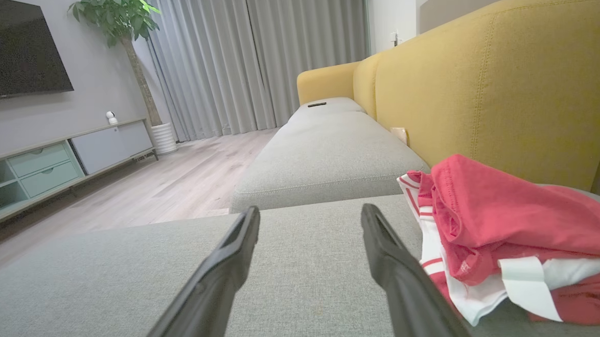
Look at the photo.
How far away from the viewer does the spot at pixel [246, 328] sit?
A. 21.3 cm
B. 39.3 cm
A
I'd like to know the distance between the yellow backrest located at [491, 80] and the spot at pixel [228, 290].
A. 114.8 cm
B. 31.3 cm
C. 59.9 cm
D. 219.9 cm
C
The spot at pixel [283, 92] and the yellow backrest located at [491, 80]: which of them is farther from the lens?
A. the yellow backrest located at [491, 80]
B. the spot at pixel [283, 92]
B
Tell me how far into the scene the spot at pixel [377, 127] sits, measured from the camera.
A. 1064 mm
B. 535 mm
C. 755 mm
A
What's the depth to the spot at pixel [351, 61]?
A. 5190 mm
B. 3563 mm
B
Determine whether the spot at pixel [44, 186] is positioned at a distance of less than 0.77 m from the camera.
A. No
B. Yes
A
